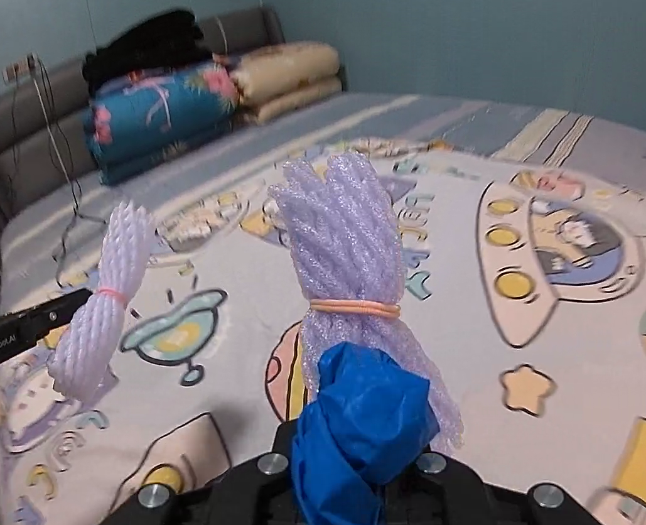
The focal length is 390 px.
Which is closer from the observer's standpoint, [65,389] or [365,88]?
[65,389]

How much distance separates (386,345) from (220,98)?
5.007 feet

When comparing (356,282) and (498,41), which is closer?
(356,282)

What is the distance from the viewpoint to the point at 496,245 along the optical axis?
460 millimetres

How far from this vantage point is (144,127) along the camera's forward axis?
1.248m

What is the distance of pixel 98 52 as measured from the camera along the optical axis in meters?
1.214

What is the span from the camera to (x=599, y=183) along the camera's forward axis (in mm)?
609

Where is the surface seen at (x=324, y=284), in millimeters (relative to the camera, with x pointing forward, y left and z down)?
(130, -1, 7)

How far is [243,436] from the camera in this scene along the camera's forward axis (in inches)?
12.54

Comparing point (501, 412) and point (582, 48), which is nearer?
point (501, 412)

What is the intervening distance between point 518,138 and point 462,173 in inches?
17.46

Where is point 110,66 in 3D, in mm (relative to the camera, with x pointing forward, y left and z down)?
(1221, 854, -788)

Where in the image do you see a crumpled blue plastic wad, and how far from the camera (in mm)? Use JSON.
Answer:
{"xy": [351, 447], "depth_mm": 72}

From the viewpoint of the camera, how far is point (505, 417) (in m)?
0.269

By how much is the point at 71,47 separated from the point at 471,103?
193.1 cm

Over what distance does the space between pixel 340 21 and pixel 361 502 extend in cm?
210.9

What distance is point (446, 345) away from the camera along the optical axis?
1.175ft

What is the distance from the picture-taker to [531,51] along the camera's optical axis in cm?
114.5

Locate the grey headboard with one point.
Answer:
[37,120]
